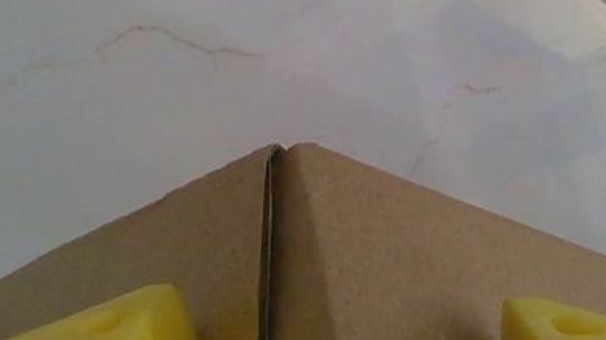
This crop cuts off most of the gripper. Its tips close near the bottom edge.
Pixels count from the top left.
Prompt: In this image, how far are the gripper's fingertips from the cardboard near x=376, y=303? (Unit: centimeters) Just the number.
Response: 1.2

